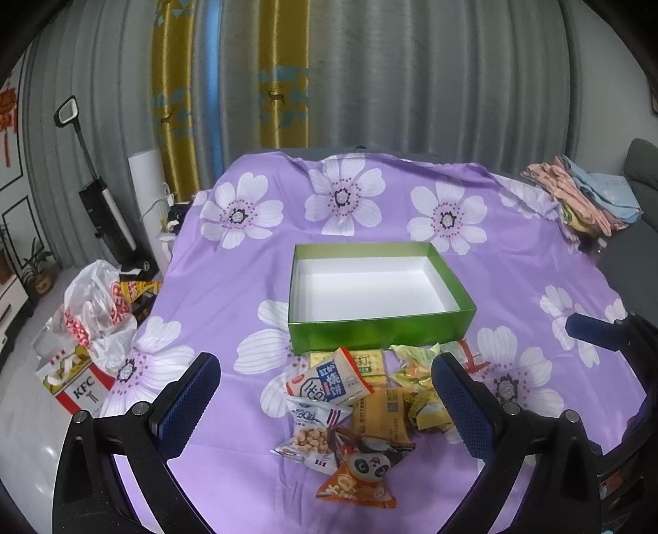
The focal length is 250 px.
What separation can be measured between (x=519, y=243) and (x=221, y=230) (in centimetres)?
82.6

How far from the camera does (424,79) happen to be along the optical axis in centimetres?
76.5

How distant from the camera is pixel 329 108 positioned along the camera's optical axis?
877 millimetres

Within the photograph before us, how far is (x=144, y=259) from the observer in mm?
1166

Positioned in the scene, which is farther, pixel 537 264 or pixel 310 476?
pixel 537 264

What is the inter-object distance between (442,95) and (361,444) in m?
1.230

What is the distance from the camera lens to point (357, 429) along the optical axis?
0.788 ft

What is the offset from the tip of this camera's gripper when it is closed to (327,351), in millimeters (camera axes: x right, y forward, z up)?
(1, 217, -65)

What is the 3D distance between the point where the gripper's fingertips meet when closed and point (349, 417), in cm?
17.4

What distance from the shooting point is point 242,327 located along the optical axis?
1.289 ft

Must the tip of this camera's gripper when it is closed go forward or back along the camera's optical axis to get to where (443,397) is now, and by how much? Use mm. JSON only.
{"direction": "back", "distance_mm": 39}

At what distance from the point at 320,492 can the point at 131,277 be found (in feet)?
4.410

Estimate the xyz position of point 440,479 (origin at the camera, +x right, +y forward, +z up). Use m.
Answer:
(0.127, 0.197, -0.222)

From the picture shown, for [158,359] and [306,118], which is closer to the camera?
[158,359]

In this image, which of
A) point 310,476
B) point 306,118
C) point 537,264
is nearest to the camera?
point 310,476

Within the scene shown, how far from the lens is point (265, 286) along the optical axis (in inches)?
18.42

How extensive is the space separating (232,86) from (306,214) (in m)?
0.725

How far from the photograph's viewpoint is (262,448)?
23.8 centimetres

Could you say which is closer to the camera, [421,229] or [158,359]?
[158,359]

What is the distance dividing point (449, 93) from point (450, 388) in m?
1.213

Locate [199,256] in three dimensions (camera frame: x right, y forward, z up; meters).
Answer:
(-0.298, 0.540, 0.058)

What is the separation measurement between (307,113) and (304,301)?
0.896m

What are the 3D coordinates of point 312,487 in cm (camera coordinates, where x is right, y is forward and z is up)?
(-1.5, 20.1, -21.9)

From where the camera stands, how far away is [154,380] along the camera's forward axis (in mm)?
292

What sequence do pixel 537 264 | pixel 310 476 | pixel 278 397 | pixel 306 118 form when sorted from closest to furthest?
1. pixel 310 476
2. pixel 278 397
3. pixel 537 264
4. pixel 306 118

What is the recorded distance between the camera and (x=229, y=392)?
29.8 centimetres

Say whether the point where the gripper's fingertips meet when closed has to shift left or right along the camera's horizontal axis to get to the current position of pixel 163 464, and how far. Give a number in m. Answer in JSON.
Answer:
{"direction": "left", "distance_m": 0.042}
